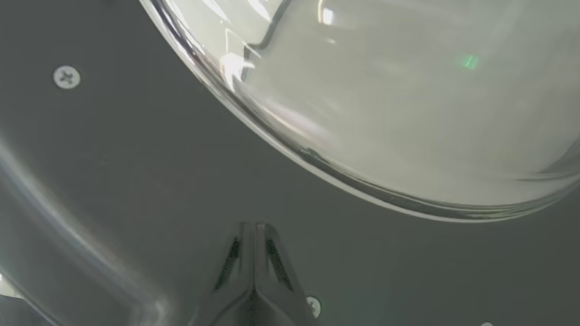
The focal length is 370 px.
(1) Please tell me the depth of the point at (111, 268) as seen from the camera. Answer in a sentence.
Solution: The point at (111, 268) is at a depth of 9.1 centimeters.
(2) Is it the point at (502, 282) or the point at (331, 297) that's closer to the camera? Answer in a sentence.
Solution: When the point at (502, 282) and the point at (331, 297) are compared by distance to the camera, the closer is the point at (331, 297).
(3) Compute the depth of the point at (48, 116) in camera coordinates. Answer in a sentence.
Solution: Looking through the camera, the point at (48, 116) is about 9.6 centimeters away.
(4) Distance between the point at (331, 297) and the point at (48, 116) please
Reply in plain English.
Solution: Straight-line distance, the point at (331, 297) to the point at (48, 116): 9.5 centimeters.
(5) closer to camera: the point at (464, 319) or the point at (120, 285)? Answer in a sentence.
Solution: Depth-wise, of the point at (464, 319) and the point at (120, 285), the nearer is the point at (120, 285).
